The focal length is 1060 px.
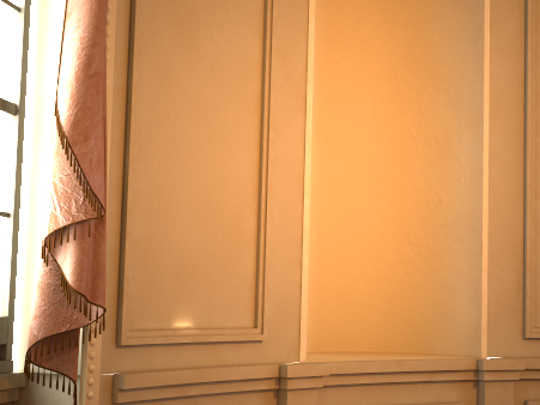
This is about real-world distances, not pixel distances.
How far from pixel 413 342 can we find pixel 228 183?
1393mm

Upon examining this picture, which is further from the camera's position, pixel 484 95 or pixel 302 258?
pixel 484 95

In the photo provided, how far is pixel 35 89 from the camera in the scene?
11.0 feet

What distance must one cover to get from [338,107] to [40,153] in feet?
5.69

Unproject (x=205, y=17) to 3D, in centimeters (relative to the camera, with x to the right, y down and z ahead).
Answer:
(-22, -64, 366)

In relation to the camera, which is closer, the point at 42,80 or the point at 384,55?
the point at 42,80

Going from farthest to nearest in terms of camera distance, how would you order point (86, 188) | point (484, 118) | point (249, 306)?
point (484, 118) → point (249, 306) → point (86, 188)

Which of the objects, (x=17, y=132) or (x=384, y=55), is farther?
(x=384, y=55)

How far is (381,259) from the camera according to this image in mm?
4701

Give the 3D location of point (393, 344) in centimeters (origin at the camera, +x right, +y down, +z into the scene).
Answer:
(54, 63, 467)

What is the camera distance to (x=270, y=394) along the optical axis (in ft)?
12.6

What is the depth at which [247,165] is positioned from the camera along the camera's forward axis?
3.79 meters

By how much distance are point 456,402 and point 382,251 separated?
29.4 inches

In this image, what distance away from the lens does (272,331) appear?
3847 mm

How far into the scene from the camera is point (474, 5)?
15.1ft

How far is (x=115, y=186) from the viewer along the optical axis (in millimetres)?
3292

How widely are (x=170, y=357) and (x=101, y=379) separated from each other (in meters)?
0.32

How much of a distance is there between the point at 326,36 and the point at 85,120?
73.6 inches

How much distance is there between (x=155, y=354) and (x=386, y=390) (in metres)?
1.16

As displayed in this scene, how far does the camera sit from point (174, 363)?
11.5 ft

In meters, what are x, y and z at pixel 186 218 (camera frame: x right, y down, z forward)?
(-0.28, 0.05, 3.55)

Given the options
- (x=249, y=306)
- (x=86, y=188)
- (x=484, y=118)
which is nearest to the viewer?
(x=86, y=188)

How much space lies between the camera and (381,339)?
4674mm
